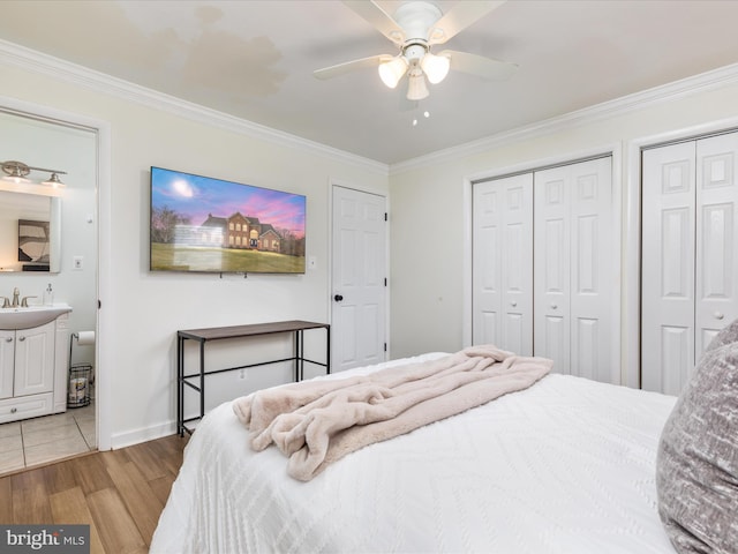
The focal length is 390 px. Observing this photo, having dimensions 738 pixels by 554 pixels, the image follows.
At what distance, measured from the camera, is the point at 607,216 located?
290 cm

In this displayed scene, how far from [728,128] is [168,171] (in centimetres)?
365

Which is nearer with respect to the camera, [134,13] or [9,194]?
[134,13]

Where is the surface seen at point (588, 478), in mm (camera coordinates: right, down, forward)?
(564, 517, 990)

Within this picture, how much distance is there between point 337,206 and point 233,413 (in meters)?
2.72

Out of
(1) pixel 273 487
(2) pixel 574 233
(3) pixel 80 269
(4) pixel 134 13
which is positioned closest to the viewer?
(1) pixel 273 487

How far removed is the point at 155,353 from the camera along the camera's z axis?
2715 mm

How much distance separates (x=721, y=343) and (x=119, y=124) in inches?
128

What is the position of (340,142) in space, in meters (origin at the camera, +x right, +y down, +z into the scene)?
(-0.27, -1.26, 3.62)

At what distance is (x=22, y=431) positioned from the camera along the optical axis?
280 cm

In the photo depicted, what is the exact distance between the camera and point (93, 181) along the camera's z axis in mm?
3801

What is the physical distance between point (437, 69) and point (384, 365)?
147 cm

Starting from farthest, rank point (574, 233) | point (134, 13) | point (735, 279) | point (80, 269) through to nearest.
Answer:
point (80, 269), point (574, 233), point (735, 279), point (134, 13)

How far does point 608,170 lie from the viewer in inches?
114

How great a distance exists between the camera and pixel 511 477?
98cm

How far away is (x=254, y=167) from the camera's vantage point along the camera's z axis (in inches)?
128

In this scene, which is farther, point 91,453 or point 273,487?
point 91,453

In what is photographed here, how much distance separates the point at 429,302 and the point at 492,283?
2.31 ft

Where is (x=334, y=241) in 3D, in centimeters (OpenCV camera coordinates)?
(-34, -35, 385)

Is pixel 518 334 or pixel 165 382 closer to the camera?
pixel 165 382

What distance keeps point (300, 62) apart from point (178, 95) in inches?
40.0

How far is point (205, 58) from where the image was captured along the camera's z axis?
88.0 inches

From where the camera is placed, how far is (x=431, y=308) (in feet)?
13.0
